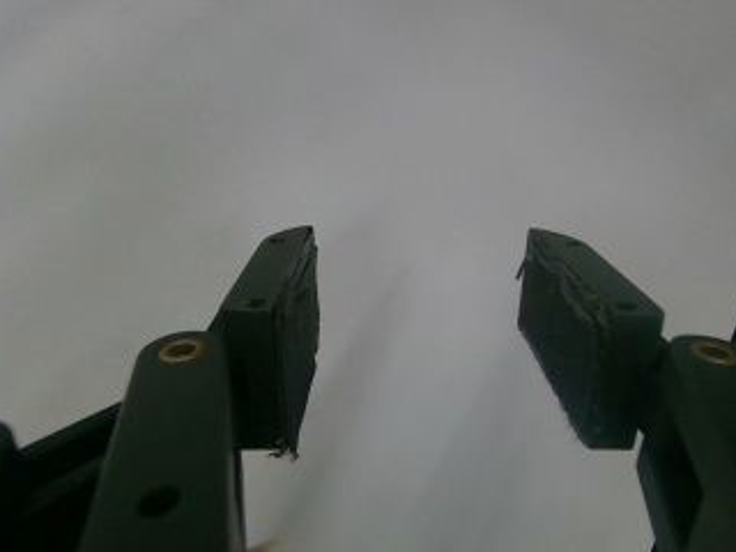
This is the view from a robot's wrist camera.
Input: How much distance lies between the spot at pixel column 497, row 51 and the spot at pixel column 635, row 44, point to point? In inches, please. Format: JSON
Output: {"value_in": 2.7}
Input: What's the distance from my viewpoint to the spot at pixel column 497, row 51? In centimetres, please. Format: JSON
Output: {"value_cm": 20.4}
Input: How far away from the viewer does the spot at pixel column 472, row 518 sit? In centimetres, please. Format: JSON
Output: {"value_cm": 15.2}
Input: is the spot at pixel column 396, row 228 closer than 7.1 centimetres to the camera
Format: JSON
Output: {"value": false}
